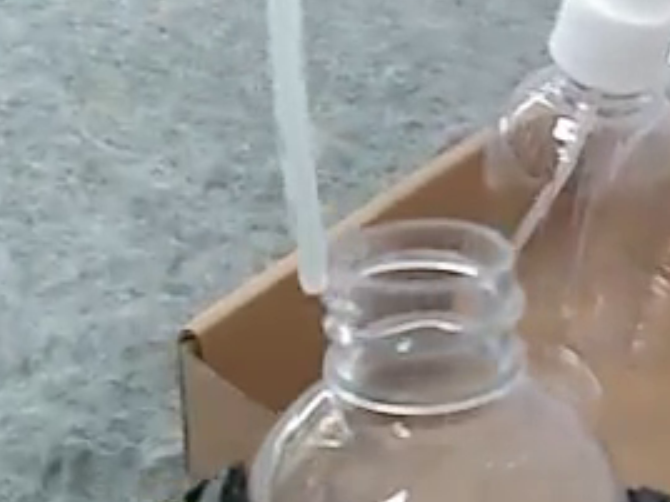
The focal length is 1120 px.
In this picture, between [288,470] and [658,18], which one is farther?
[658,18]

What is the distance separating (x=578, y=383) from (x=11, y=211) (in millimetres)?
170

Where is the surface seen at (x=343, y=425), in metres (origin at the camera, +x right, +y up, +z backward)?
(0.001, -0.019, -0.122)

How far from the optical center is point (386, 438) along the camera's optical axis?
0.12m

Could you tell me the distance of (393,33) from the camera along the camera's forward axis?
42.8cm

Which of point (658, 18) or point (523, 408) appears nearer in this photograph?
point (523, 408)

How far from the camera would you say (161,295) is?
316mm

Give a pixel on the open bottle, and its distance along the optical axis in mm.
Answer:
(423, 355), 117 mm

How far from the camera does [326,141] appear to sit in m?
0.38

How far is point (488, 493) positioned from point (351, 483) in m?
0.01

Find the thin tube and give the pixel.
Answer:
(293, 58)

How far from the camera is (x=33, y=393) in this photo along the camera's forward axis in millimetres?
289

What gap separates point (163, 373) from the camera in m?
0.29

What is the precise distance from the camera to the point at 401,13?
0.44m

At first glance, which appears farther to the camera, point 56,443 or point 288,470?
point 56,443

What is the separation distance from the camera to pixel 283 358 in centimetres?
29.1

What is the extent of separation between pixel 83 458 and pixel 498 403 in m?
0.18

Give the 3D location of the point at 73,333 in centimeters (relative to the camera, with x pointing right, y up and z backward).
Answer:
(-6.8, -2.2, -30.4)
